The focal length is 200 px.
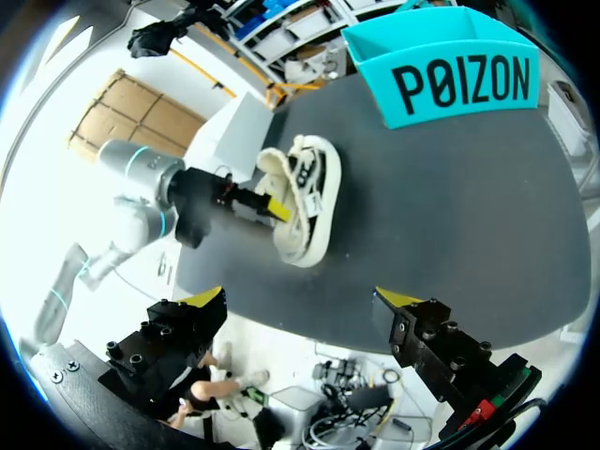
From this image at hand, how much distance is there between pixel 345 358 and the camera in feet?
2.555

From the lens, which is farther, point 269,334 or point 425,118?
point 269,334

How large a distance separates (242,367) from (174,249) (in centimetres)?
103.4

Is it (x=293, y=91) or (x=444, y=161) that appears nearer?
(x=444, y=161)

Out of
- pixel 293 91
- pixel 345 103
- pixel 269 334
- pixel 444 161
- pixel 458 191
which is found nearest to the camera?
pixel 458 191

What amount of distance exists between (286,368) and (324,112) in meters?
1.334

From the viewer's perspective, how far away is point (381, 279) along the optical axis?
25.5cm

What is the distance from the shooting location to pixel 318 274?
0.320 m

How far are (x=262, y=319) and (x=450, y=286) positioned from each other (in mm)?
332

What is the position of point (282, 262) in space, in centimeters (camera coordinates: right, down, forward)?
(-3.4, 7.5, 37.6)

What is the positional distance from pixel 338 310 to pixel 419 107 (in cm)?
36.8

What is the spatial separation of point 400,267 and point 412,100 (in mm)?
274

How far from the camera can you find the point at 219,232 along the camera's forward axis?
56.1cm

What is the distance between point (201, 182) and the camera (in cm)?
26.1

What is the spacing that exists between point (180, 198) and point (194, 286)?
435mm

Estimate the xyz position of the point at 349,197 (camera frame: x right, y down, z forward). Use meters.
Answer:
(0.085, -0.044, 0.336)

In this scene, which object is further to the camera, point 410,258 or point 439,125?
point 439,125

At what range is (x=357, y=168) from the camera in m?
0.347

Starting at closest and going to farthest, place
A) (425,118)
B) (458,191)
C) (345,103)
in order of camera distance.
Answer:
(458,191) → (425,118) → (345,103)

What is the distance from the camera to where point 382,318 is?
0.292 ft

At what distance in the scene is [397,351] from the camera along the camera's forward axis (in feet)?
0.223

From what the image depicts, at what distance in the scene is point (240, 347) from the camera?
1290 mm

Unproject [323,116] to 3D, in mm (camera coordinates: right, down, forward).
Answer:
(62, -277, 466)
